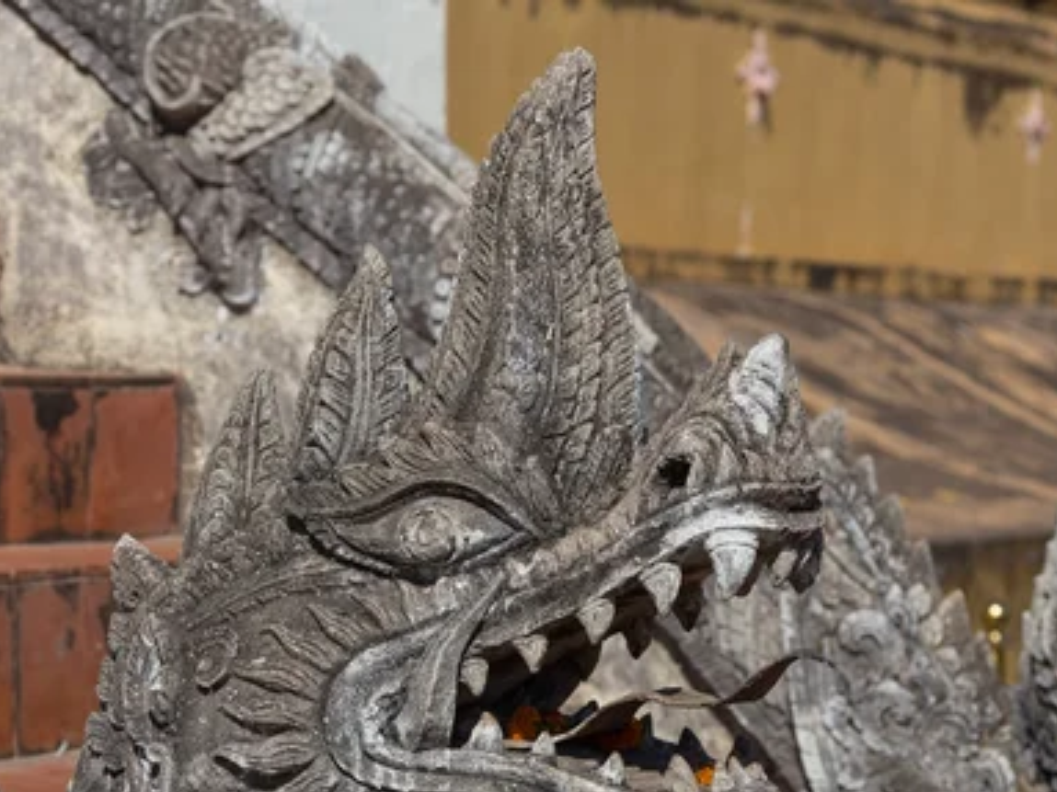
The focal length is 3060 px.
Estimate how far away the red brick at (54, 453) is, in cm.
555.9
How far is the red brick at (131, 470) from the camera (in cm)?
577.3
